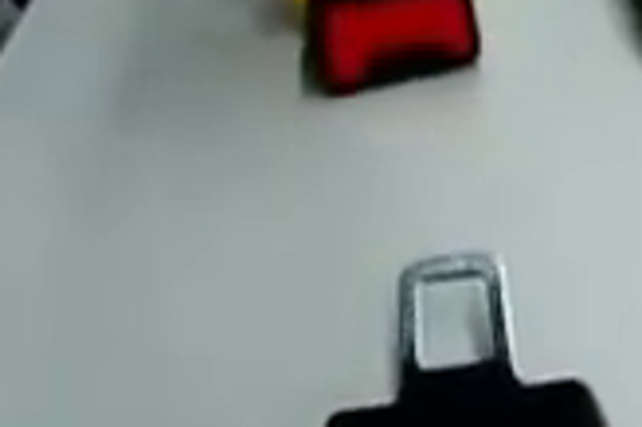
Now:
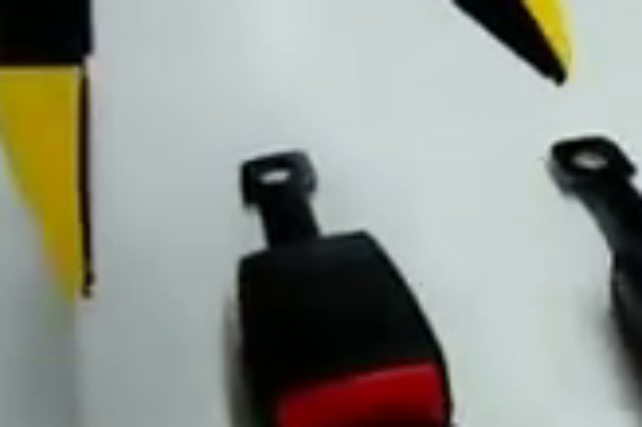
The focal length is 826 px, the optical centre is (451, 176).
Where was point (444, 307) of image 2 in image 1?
out of view
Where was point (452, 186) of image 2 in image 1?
out of view
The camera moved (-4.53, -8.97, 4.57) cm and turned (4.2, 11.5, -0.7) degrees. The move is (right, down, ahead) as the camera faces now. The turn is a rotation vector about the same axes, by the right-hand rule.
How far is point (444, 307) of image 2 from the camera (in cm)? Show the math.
Match in image 1: out of view, so can't triangulate
Depth by eye ≈ 26.2 cm
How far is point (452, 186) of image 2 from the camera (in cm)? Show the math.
Match in image 1: out of view, so can't triangulate
Depth by eye ≈ 31.8 cm
